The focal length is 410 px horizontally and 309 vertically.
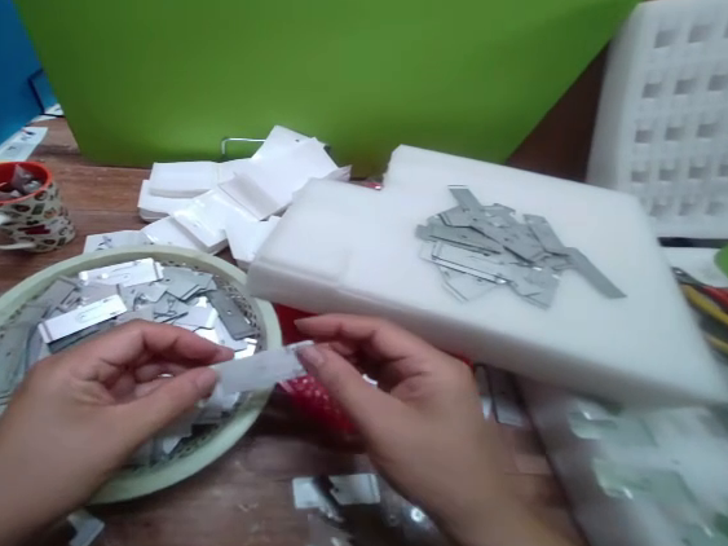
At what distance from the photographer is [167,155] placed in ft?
1.619

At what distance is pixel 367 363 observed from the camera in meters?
0.269

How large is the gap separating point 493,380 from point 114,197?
518 mm

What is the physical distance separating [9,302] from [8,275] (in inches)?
5.91

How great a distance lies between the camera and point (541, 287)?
37.0 centimetres

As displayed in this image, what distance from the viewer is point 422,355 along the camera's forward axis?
22.9cm

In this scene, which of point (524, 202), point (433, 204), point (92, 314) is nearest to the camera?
point (92, 314)

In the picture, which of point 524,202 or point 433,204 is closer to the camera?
point 433,204

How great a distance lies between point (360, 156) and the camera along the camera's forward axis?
526mm

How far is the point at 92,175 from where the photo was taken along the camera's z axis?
488mm

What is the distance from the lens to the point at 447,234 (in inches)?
14.79

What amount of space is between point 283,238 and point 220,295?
100 mm

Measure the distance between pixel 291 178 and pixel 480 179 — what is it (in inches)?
8.35

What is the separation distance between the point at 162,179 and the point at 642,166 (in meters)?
0.558

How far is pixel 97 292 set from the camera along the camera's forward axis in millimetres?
319

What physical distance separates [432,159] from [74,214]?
453 millimetres

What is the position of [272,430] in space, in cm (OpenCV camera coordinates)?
(-8.3, 17.7, 38.5)

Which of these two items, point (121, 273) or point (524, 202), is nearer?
point (121, 273)

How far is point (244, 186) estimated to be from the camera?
1.507ft

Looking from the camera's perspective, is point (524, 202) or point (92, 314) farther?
point (524, 202)

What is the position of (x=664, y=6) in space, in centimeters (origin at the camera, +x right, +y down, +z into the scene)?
(27.2, -32.4, 38.7)

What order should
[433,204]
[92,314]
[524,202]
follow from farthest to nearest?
[524,202] > [433,204] > [92,314]

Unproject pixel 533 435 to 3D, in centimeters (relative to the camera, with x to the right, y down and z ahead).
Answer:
(13.7, 17.9, 43.7)
